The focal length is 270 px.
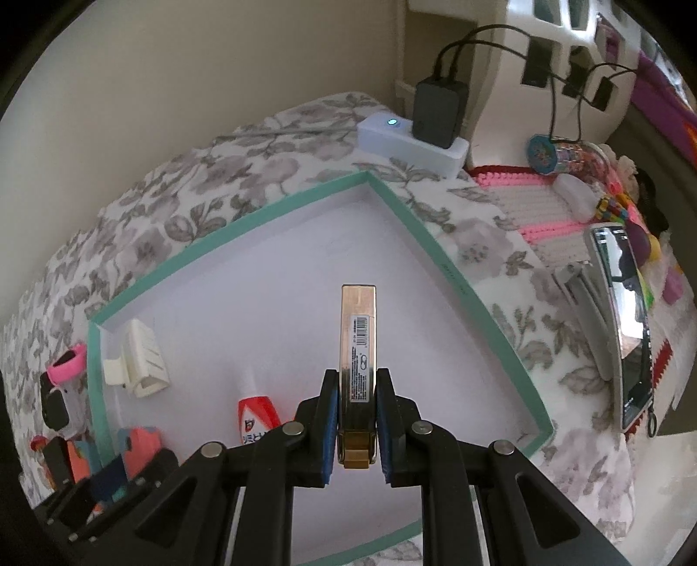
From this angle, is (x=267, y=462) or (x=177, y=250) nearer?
(x=267, y=462)

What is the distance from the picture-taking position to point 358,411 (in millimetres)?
105

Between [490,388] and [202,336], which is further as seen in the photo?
[202,336]

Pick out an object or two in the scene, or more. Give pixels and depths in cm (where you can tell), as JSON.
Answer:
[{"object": "tray floor", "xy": [283, 270], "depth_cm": 19.7}, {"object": "case", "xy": [131, 449]}, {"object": "phone", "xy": [623, 322]}, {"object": "white charger block", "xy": [412, 144], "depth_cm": 22.8}, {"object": "barcode", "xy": [358, 348], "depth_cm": 11.4}]

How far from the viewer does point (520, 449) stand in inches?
5.24

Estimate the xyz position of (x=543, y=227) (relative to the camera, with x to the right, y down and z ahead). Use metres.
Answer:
(0.202, -0.085, 0.225)

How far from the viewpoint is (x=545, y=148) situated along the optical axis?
0.734 feet

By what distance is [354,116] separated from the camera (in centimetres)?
30.4

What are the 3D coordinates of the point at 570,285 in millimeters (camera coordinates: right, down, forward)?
(195, -19, 183)

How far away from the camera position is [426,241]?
0.177m

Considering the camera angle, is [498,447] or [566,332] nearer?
[498,447]

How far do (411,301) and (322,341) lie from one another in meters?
0.066

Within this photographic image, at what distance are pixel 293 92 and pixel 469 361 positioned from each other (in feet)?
1.545

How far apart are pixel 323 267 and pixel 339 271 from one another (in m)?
0.013

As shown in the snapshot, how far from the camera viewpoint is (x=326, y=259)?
0.653ft

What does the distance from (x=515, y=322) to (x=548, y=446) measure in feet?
0.316

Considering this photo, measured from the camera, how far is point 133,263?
0.217 meters

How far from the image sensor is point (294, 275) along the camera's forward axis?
19.5cm
